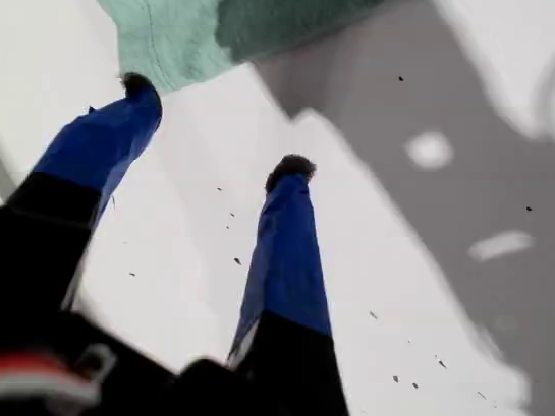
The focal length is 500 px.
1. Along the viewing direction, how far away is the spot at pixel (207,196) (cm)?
I'd say 23.2 centimeters.
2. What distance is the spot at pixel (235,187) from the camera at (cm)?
Somewhere near 22.0 centimeters.
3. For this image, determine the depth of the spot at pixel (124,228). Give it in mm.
Approximately 275 millimeters.
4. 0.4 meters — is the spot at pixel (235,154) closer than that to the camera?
Yes.
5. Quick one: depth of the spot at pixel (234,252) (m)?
Approximately 0.242 meters.
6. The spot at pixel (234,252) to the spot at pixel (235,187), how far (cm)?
roughly 3.8 centimeters
